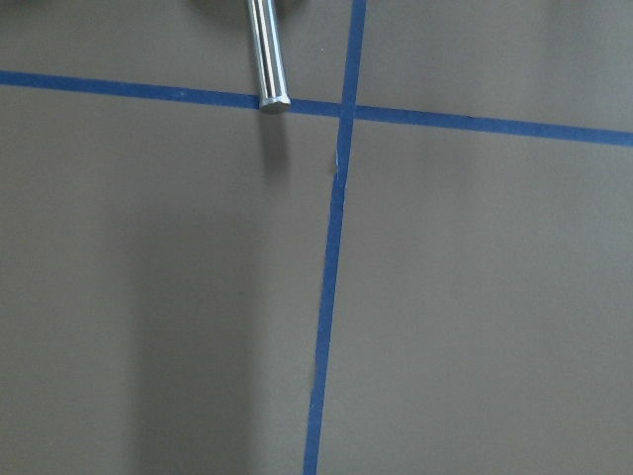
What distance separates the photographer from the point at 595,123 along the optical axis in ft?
1.069

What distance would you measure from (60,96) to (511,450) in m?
0.413

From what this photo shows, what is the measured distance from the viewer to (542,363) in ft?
1.086

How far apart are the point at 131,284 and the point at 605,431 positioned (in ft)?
1.185

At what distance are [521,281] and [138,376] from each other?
28.4cm

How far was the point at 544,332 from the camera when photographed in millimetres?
330

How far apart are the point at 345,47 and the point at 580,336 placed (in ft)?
0.879

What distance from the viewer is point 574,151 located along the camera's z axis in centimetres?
32.7

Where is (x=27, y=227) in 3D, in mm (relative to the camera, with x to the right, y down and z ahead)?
(-208, -6, 327)

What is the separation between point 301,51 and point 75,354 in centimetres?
27.1

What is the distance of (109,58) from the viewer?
1.062 ft

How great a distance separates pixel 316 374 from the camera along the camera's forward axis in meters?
0.331

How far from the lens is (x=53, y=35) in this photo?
0.323 metres

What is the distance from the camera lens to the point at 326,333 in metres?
0.330

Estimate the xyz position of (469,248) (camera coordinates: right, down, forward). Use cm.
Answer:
(10.9, 0.9, 32.8)

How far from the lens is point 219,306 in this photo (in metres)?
0.329

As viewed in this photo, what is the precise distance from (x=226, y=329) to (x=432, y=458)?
17.7 cm

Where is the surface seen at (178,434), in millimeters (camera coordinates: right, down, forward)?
(-101, 144, 332)
